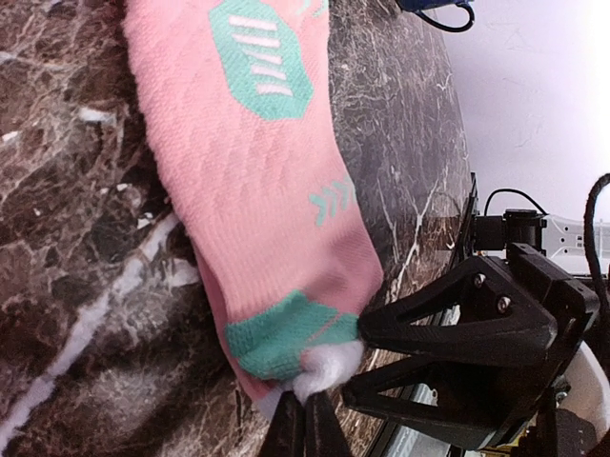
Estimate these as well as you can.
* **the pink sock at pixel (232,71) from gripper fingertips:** 10 centimeters
